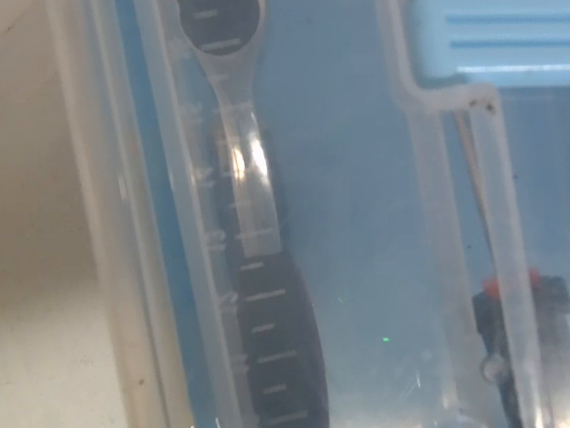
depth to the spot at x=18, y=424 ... 0.208 meters.
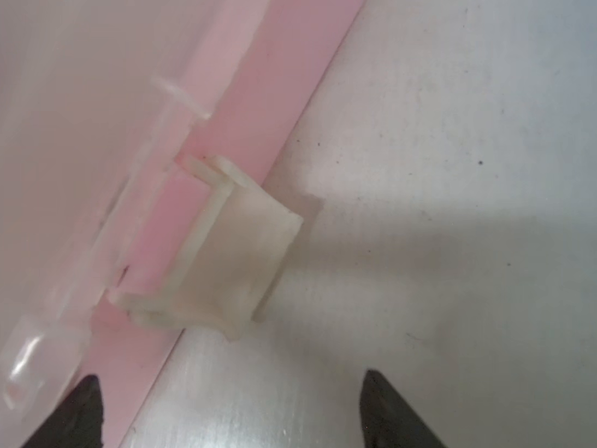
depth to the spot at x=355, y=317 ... 0.138 meters.
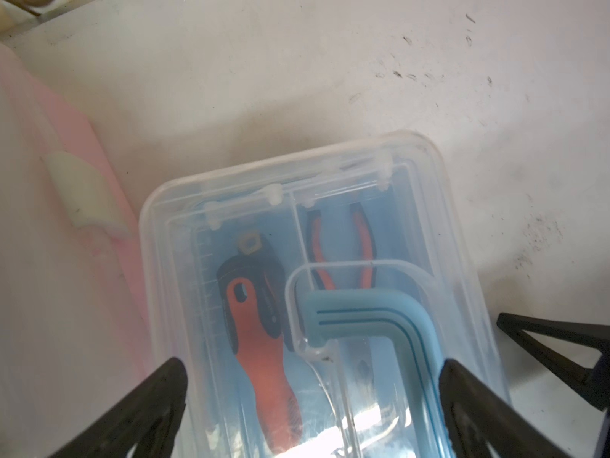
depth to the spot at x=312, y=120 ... 0.247 meters.
